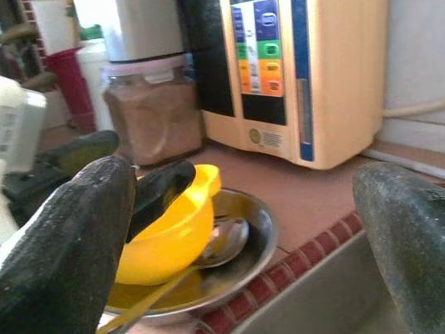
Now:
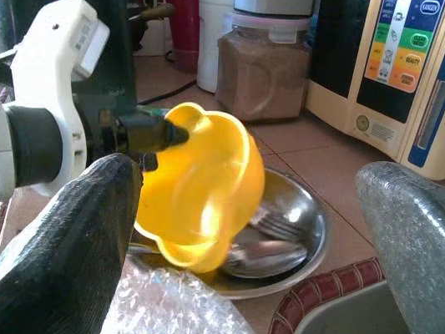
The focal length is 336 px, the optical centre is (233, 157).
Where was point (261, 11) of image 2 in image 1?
[133, 57]
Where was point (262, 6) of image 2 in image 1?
[132, 52]
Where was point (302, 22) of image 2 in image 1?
[175, 59]
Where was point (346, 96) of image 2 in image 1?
[233, 115]
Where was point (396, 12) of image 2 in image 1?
[247, 30]
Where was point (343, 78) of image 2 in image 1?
[226, 99]
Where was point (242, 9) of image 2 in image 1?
[116, 60]
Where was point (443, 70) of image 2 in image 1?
[298, 69]
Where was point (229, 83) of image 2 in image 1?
[123, 133]
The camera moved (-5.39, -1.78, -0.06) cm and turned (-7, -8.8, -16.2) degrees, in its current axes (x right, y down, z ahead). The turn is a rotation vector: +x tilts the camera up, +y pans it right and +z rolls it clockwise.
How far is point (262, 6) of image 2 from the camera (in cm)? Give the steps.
Match in image 1: (132, 52)
Lens distortion: small
With the camera's turn undone = (132, 52) rotated by (7, 8.8, 16.2) degrees = (221, -9)
Shift in x = 221 − 262 = -41 px
Pixels from centre = 221 − 233 = -12 px
Depth = (focal length × move right − pixels from centre × move ahead) ÷ shift = (336 × (-5.39) − (-12) × (-0.06)) ÷ (-41) = (-1811.04 − 0.72) ÷ (-41) = -1811.76 ÷ (-41) = 44.2 cm
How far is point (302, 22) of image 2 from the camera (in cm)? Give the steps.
Match in image 1: (175, 59)
Lens distortion: small
With the camera's turn undone = (175, 59) rotated by (7, 8.8, 16.2) degrees = (262, 8)
Shift in x = 262 − 302 = -40 px
Pixels from centre = 262 − 233 = 29 px
Depth = (focal length × move right − pixels from centre × move ahead) ÷ shift = (336 × (-5.39) − 29 × (-0.06)) ÷ (-40) = (-1811.04 − (-1.74)) ÷ (-40) = -1809.3 ÷ (-40) = 45.2 cm
